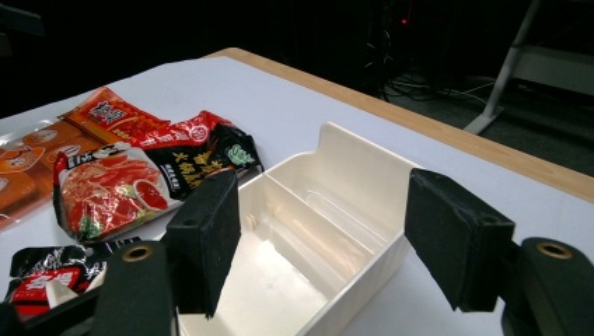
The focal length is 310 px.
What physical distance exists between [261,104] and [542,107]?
1873 mm

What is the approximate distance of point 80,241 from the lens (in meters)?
0.274

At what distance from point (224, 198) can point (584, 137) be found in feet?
6.511

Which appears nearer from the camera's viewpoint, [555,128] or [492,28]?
[555,128]

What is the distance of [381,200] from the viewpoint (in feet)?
0.889

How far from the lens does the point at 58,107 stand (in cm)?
51.4

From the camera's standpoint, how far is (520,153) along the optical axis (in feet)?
1.312

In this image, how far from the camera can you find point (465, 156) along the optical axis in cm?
37.8

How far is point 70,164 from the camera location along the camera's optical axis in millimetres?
335

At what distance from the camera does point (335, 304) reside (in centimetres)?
15.6

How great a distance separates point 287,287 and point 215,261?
0.196m

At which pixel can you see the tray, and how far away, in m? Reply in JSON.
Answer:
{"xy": [364, 273], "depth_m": 0.169}

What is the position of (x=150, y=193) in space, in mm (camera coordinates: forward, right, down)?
(314, -151, 27)

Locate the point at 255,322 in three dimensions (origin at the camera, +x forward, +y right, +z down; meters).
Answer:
(0.234, -0.031, 0.120)

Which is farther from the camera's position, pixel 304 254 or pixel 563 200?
pixel 563 200

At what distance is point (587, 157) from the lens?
53.46 inches

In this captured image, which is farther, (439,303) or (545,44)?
(545,44)

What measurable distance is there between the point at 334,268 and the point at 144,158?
0.243 meters
